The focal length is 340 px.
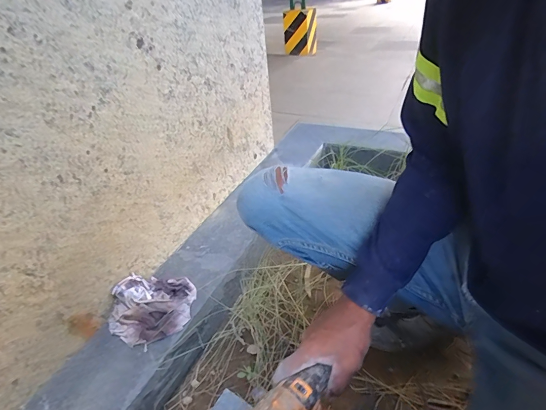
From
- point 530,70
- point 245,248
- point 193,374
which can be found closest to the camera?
point 530,70

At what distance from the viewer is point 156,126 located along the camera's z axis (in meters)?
0.665

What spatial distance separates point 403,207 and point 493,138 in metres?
0.198

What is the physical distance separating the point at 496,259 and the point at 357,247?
19.6 cm

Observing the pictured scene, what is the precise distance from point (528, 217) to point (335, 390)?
11.71 inches

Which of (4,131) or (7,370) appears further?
(7,370)

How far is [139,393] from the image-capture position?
0.525 meters

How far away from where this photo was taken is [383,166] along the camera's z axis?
101.8 centimetres

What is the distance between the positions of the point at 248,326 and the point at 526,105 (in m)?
0.619

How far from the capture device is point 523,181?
225 millimetres

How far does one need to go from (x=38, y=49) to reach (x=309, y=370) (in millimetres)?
536

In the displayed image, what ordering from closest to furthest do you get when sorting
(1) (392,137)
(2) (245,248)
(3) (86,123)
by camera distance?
(3) (86,123) < (2) (245,248) < (1) (392,137)

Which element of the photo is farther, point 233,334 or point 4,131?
point 233,334

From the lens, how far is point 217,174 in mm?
891

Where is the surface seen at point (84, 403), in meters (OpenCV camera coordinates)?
(-0.281, 0.296, 0.512)

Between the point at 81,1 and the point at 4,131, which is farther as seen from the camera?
the point at 81,1

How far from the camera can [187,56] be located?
704 mm

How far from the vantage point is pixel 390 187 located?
50.1 centimetres

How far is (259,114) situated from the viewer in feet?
3.389

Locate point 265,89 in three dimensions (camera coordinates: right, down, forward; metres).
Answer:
(-0.023, -0.347, 1.030)

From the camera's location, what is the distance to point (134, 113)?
612 mm

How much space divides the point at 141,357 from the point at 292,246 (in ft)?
1.038

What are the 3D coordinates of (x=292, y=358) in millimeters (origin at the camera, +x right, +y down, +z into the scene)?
(25, 192, 428)
